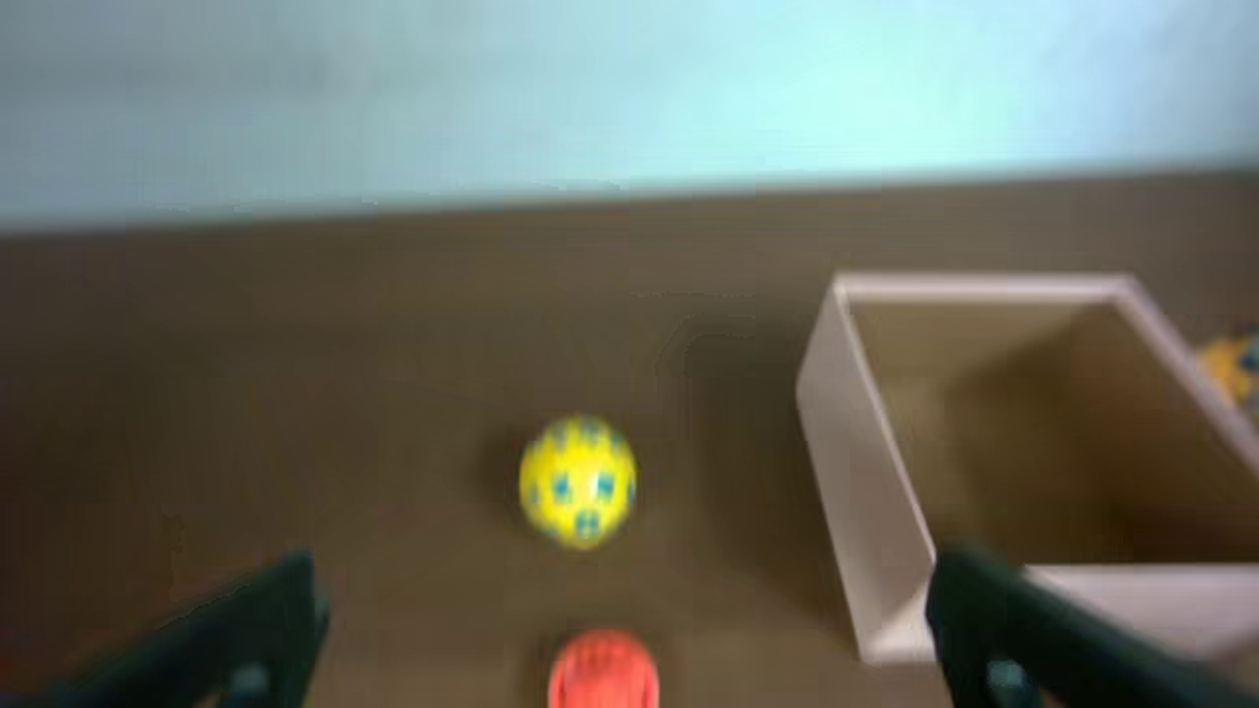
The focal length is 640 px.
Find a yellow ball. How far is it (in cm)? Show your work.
Location: (579, 474)
Endpoints: (535, 525), (623, 437)
Size in the image = √((623 - 535)² + (525 - 437)²) = 124 px
True size ≈ 6.7 cm
Depth = focal length × true size / size in the image = 640 × 6.7 / 124 = 34.6 cm
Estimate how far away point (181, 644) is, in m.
0.066
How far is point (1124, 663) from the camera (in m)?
0.060
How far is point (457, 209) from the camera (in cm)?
59.4
